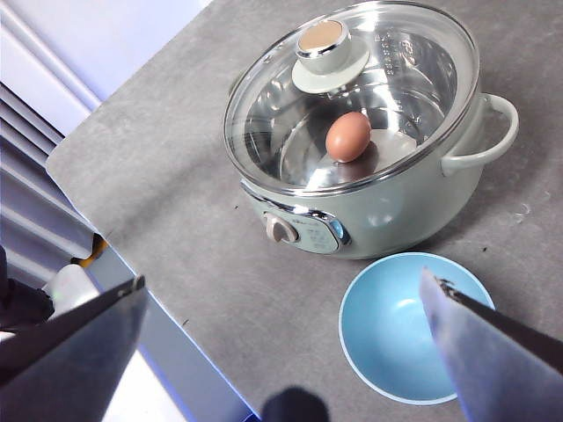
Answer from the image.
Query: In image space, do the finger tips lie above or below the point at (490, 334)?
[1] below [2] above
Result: 2
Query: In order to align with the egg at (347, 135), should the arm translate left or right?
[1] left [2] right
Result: 2
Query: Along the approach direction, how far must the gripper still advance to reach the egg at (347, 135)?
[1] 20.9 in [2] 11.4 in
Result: 2
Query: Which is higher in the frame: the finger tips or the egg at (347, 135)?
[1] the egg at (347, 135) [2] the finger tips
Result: 1
